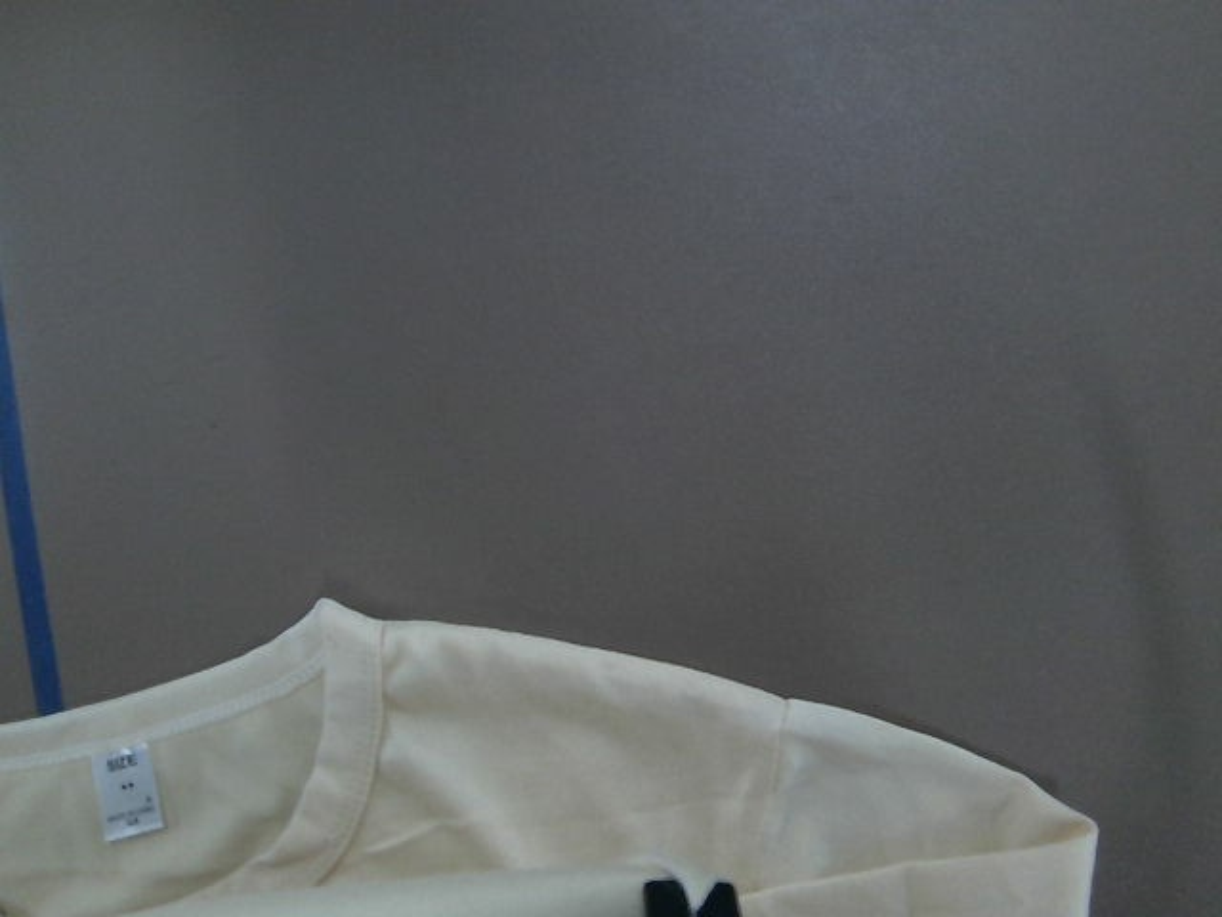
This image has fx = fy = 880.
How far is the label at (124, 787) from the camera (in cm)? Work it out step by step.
Actual size: about 2.6 cm
Opposite edges: (117, 752), (136, 836)
Size in the image = sqrt((136 - 117)^2 + (836 - 752)^2) = 86 px
Depth = focal length * actual size / size in the image = 880 * 2.6 / 86 = 26.6 cm
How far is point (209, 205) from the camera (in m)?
0.280
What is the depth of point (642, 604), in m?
0.246
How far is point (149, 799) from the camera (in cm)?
26.9
